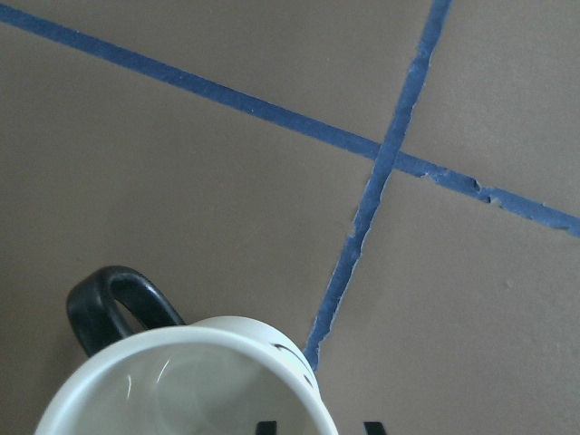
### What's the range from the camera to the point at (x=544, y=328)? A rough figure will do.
about 21 centimetres

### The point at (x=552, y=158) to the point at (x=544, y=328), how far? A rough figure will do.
about 9 centimetres

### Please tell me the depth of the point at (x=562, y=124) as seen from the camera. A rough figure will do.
about 22 centimetres

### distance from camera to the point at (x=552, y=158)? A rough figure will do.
about 22 centimetres

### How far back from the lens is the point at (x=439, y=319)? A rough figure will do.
about 21 centimetres

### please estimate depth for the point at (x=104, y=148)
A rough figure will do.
about 22 centimetres

